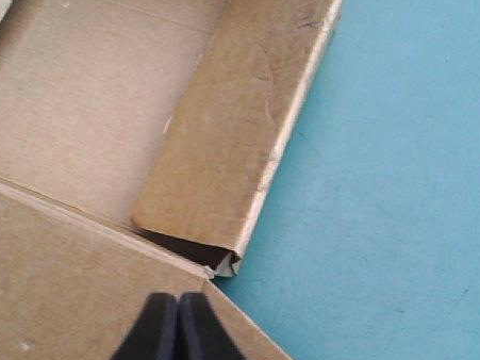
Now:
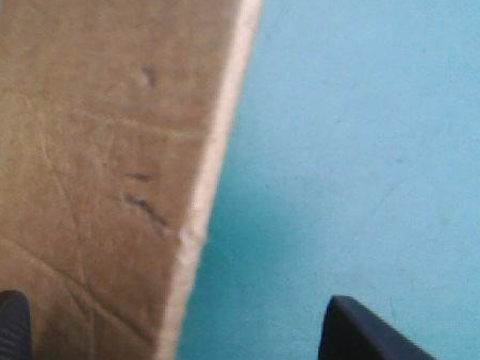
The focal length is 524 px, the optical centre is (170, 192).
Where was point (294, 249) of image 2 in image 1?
[365, 159]
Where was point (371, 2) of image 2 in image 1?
[422, 37]
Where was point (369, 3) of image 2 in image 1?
[421, 38]
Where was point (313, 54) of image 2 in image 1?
[387, 58]
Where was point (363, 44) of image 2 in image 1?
[416, 56]
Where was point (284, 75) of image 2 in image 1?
[369, 66]
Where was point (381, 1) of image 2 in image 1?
[428, 37]
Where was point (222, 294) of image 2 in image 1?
[317, 179]
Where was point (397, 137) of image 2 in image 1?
[433, 106]
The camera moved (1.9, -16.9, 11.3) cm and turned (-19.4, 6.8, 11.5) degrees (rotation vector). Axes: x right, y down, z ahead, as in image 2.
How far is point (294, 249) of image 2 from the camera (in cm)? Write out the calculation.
Match in image 1: (365, 159)
Lens distortion: small
Corrected for the turn = (365, 159) rotated by (19.4, -6.8, -11.5) degrees = (282, -60)
Disparity in y = -60 − 249 = -309 px
Pixels from centre = -60 − 192 = -252 px
Depth = (focal length × move down − pixels from centre × move ahead) / disparity = (524 × (-16.9) − (-252) × 11.3) / (-309) = (-8855.6 − (-2847.6)) / (-309) = -6008 / (-309) = 19.4 cm
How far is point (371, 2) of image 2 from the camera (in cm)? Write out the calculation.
Match in image 1: (422, 37)
Lens distortion: small
Corrected for the turn = (422, 37) rotated by (19.4, -6.8, -11.5) degrees = (330, -224)
Disparity in y = -224 − 2 = -226 px
Pixels from centre = -224 − 192 = -416 px
Depth = (focal length × move down − pixels from centre × move ahead) / disparity = (524 × (-16.9) − (-416) × 11.3) / (-226) = (-8855.6 − (-4700.8)) / (-226) = -4154.8 / (-226) = 18.4 cm
